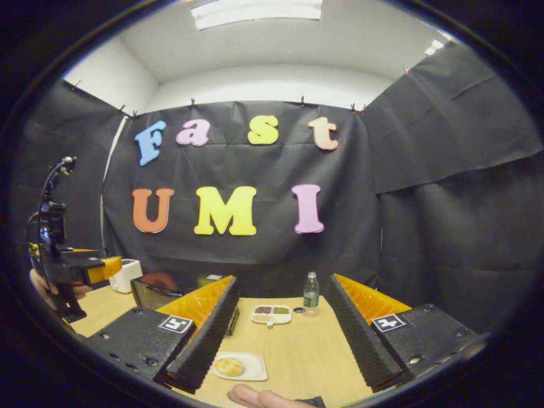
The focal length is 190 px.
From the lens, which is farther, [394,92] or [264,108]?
[264,108]

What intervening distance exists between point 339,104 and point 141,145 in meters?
1.569

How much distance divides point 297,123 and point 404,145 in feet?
2.326

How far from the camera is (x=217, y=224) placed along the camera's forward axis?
967 millimetres

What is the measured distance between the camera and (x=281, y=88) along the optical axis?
50.04 inches

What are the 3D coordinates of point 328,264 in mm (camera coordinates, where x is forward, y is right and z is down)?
(930, 312, 382)

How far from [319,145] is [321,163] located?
5.65 inches

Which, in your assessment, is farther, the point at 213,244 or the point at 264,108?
the point at 264,108

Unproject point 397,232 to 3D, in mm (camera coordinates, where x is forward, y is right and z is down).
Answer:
(768, 647, 166)

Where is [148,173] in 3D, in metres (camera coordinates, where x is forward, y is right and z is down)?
(0.991, -0.821, -0.231)

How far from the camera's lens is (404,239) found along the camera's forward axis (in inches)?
27.94

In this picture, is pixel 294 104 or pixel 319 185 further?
pixel 294 104

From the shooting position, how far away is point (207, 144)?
1.054 metres

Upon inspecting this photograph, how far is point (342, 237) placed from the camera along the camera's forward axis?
3.162 ft

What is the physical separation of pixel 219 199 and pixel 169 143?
0.604 metres

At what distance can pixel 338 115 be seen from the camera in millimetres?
1136

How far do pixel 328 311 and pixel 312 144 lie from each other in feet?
3.418

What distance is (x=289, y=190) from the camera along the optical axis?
3.349 ft

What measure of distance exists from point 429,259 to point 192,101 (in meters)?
1.842

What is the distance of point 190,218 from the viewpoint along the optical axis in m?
0.961

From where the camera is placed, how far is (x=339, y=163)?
1.022 m
